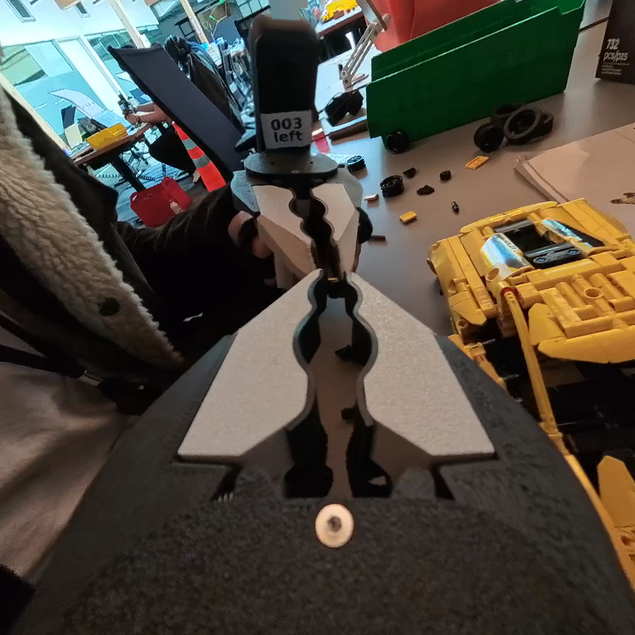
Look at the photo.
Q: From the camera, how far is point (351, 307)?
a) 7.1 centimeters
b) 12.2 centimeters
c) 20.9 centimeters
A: b)
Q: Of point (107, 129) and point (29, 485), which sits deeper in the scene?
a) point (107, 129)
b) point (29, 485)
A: a)
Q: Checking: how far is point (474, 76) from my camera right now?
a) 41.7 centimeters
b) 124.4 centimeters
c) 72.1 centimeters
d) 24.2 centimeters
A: a)
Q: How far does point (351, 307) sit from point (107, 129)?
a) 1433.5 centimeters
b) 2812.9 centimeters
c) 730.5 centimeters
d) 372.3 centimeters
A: d)
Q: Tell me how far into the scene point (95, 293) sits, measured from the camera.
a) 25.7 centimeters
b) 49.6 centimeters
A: a)
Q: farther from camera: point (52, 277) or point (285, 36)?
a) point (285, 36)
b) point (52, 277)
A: b)
